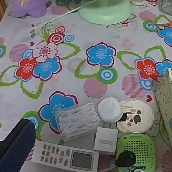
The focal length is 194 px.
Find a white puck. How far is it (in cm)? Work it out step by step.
Location: (109, 110)
Edge pixels: (105, 98), (113, 123)
Size in the image = √((113 - 105)² + (123 - 98)²) = 26 px
Actual size ≈ 5.3 cm
Distance = focal length × actual size / size in the image = 194 × 5.3 / 26 = 39.5 cm
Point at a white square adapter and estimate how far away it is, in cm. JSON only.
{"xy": [105, 140], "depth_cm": 33.1}
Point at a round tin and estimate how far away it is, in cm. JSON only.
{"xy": [135, 117], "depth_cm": 38.0}
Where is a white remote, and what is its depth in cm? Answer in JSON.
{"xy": [65, 155], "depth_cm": 31.1}
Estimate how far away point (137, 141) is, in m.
0.35
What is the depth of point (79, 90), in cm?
42.3
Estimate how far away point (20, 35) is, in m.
0.52
